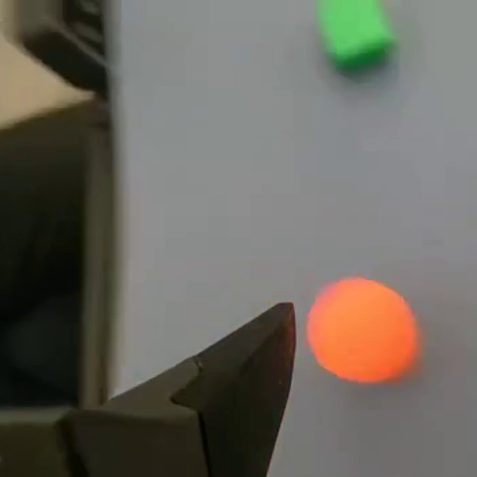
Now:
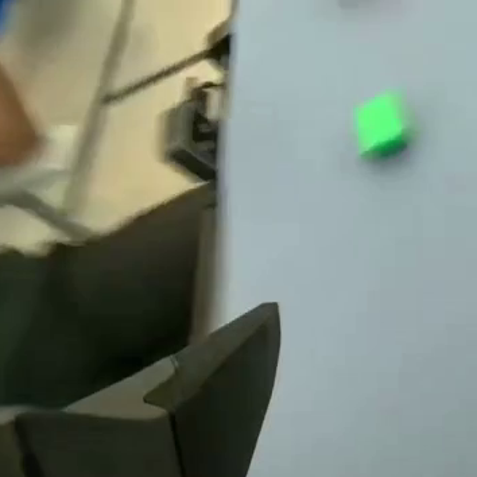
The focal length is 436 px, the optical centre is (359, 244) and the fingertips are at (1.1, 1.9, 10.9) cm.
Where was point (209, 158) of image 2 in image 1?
[95, 50]
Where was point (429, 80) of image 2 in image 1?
out of view
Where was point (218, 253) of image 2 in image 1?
[118, 192]
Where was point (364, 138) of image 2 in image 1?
[337, 38]
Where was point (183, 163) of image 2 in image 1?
[45, 62]
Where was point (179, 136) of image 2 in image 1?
[46, 10]
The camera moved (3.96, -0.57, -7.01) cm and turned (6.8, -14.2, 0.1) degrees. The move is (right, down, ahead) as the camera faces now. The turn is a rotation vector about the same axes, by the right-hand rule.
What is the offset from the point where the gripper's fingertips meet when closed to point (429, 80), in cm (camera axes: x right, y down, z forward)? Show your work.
In image 1: out of view, so can't triangulate
Estimated depth ~ 31.1 cm
Right of the camera = (x - centre x) * depth / focal length = (429 - 359) * 31.1 / 436 = 5.0 cm
Down from the camera = (y - centre y) * depth / focal length = (80 - 244) * 31.1 / 436 = -11.7 cm
From the fingertips = (right, down, depth) - fingertips = (5.0, -11.7, 31.1) - (1.1, 1.9, 10.9) = (3.9, -13.6, 20.2) cm
Between the fingers? no
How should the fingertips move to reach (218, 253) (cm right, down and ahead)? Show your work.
In image 1: (118, 192)
Lens distortion: small
With the camera's turn undone = (118, 192) rotated by (-6.8, 14.2, -0.1) degrees = (245, 247)
Disparity in x = 245 - 218 = 27 px
Pixels from centre = 245 - 359 = -114 px
Depth = (focal length * move right - pixels from centre * move ahead) / disparity = (436 * 3.96 - (-114) * (-7.01)) / 27 = (1726.56 - 799.14) / 27 = 927.42 / 27 = 34.3 cm
Right of the camera = (x - centre x) * depth / focal length = (218 - 359) * 34.3 / 436 = -11.1 cm
Down from the camera = (y - centre y) * depth / focal length = (253 - 244) * 34.3 / 436 = 0.7 cm
From the fingertips = (right, down, depth) - fingertips = (-11.1, 0.7, 34.3) - (1.1, 1.9, 10.9) = (-12.2, -1.2, 23.4) cm
Between the fingers? no
